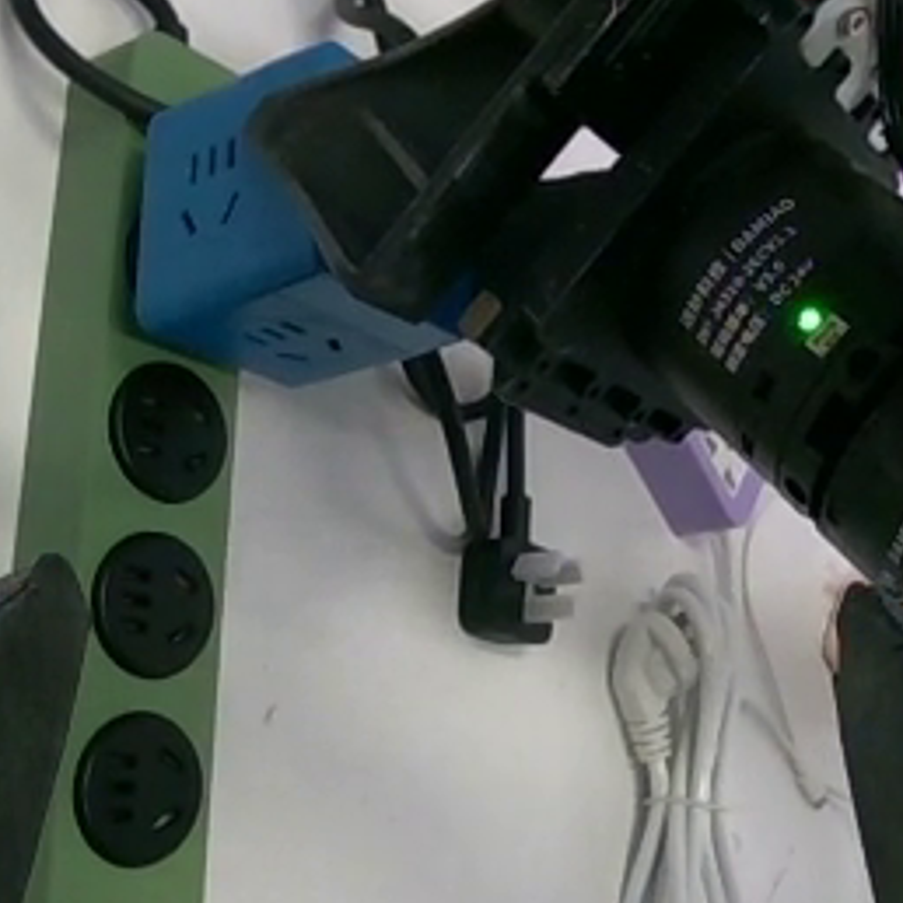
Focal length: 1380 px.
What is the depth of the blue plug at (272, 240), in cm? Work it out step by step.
Physical span ≈ 7.9 cm
Endpoints: (207, 93), (331, 375)
Span in the image = √((331 − 207)² + (375 − 93)²) = 308 px
Distance = focal length × physical span ÷ span in the image = 1380 × 7.9 ÷ 308 = 35.4 cm
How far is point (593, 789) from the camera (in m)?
0.525
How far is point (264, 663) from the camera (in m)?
0.405
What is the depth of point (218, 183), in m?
0.338
